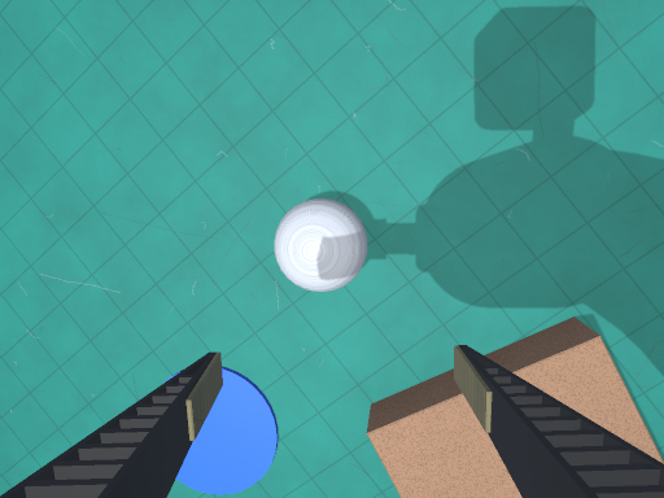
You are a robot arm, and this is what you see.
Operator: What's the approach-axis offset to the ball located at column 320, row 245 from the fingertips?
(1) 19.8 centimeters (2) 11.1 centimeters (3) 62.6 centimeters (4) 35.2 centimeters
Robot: 2
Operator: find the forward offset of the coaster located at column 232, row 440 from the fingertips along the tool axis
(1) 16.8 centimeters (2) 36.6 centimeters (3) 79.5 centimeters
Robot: 1
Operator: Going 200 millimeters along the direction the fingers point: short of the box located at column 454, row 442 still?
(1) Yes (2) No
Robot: 2
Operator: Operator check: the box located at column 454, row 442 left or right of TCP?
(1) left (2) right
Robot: 2
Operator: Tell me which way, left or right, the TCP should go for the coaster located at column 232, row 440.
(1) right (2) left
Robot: 2
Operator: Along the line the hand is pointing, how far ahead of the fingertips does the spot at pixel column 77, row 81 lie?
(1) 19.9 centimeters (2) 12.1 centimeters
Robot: 1
